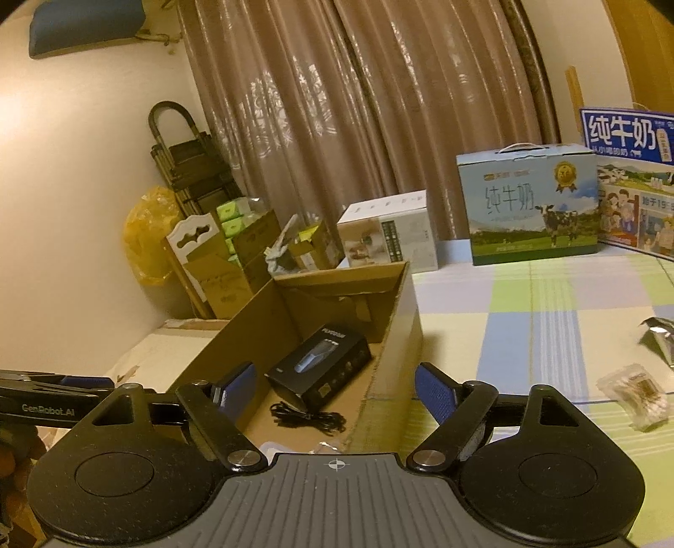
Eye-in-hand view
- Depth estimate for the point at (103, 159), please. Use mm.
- 1199 mm.
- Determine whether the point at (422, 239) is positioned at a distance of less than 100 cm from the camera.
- Yes.
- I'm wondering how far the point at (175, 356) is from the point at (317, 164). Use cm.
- 120.8 cm.
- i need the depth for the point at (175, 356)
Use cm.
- 121.1 cm.
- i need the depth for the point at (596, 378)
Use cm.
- 26.6 cm.
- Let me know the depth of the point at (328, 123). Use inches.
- 57.1 in.
